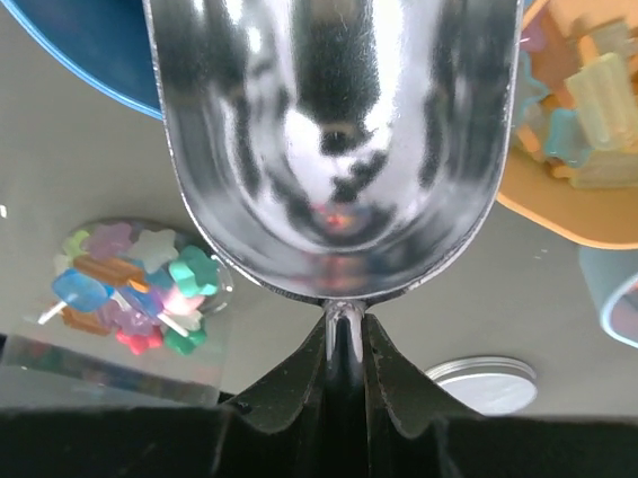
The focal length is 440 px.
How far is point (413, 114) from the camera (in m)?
0.10
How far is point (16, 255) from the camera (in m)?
0.21
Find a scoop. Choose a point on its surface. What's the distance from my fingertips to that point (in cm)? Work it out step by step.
Where the fingertips would meet: pixel (349, 322), depth: about 14.9 cm
Scoop: pixel (336, 117), depth: about 9.5 cm
Forward = object depth - fingertip depth = 9.5 - 14.9 = -5.4 cm
Right of the fingertips: about -0.1 cm
Down from the fingertips: about -5.1 cm
Straight-line distance = sqrt(forward^2 + right^2 + down^2) = sqrt((-5.4)^2 + (-0.1)^2 + (-5.1)^2) = 7.4 cm
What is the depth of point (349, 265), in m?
0.10
